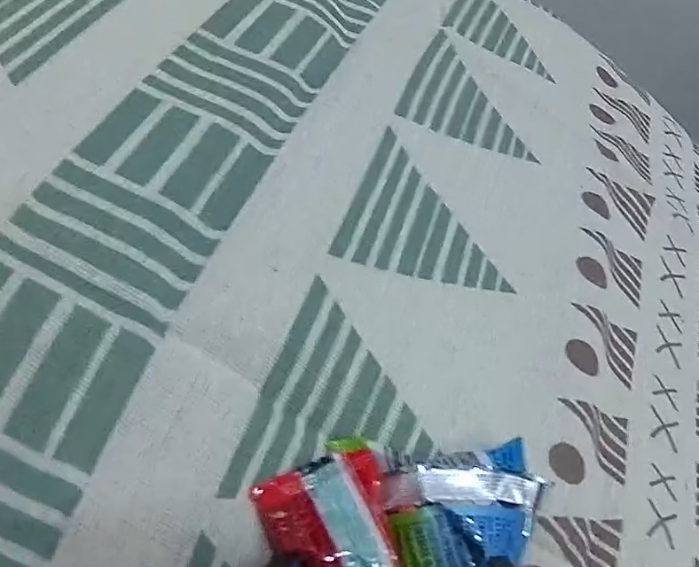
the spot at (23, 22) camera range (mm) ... 187
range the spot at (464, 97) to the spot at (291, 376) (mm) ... 166
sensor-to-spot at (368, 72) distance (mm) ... 256
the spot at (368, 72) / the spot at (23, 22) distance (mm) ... 133
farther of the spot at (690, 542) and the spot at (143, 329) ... spot at (690, 542)
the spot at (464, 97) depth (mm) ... 282
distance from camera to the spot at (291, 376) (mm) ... 173
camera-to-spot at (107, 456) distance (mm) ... 138
